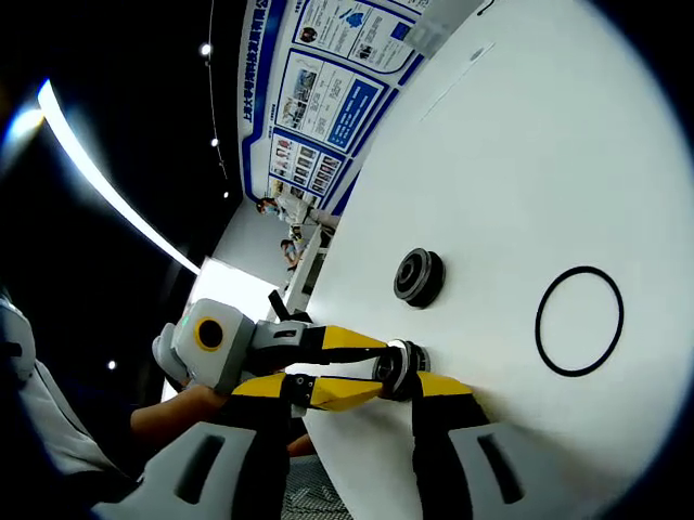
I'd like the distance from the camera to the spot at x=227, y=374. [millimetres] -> 148
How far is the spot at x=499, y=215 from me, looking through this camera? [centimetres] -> 12.0
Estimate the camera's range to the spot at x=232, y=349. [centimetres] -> 15.5
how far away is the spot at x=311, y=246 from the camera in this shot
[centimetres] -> 202.6
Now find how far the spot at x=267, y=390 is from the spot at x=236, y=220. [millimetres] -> 4667
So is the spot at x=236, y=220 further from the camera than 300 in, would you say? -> Nope
